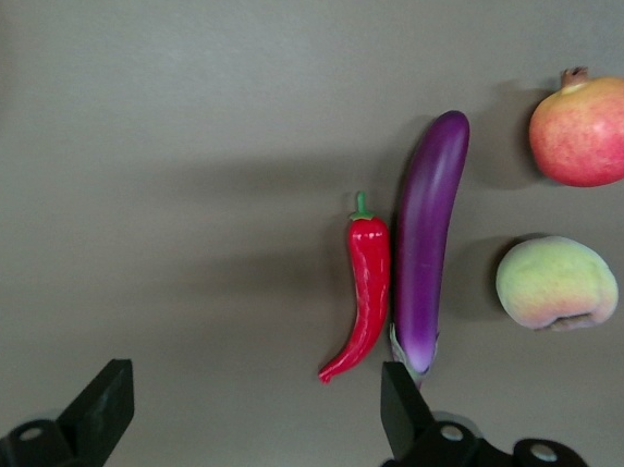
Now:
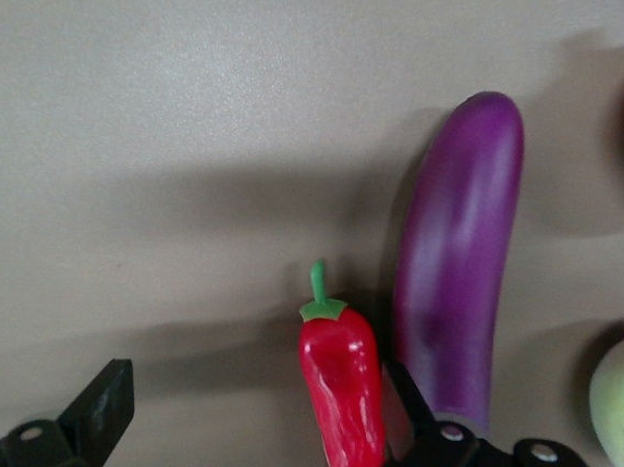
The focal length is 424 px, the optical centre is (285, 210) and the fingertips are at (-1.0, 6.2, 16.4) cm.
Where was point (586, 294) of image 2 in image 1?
[500, 221]
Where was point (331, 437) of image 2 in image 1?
[362, 282]
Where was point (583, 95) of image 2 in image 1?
[505, 113]
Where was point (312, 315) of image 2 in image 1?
[357, 217]
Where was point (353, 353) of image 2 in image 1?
[377, 238]
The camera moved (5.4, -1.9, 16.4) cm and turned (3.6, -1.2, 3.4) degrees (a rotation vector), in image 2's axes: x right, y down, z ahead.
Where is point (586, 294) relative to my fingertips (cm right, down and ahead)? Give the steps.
In image 1: (500, 221)
Lens distortion: small
Without the rotation = (500, 221) rotated by (-3.6, 1.2, -3.4) degrees = (513, 235)
Disparity in x = 513 - 586 = -73 px
Pixels from centre = 513 - 285 = 228 px
Depth = (focal length * move right - pixels from centre * move ahead) / disparity = (424 * 5.4 - 228 * 16.4) / (-73) = (2289.6 - 3739.2) / (-73) = -1449.6 / (-73) = 19.9 cm
Right of the camera: about 14.3 cm
Down from the camera: about 4.0 cm
Offset = (right, down, depth) - fingertips = (14.3, 4.0, 19.9) - (-1.0, 6.2, 16.4) = (15.3, -2.2, 3.5) cm
If I closed now, would that point be between the fingertips? no
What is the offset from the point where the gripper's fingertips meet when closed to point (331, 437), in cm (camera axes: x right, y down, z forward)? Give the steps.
In image 1: (362, 282)
Lens distortion: small
Without the rotation = (362, 282) rotated by (-3.6, 1.2, -3.4) degrees = (377, 305)
Disparity in y = 305 - 437 = -132 px
Pixels from centre = 305 - 210 = 95 px
Depth = (focal length * move down - pixels from centre * move ahead) / disparity = (424 * (-1.9) - 95 * 16.4) / (-132) = (-805.6 - 1558) / (-132) = -2363.6 / (-132) = 17.9 cm
Right of the camera = (x - centre x) * depth / focal length = (331 - 285) * 17.9 / 424 = 1.9 cm
Down from the camera = (y - centre y) * depth / focal length = (437 - 210) * 17.9 / 424 = 9.6 cm
Offset = (right, down, depth) - fingertips = (1.9, 9.6, 17.9) - (-1.0, 6.2, 16.4) = (2.9, 3.4, 1.5) cm
If I closed now, would that point be between the fingertips? no
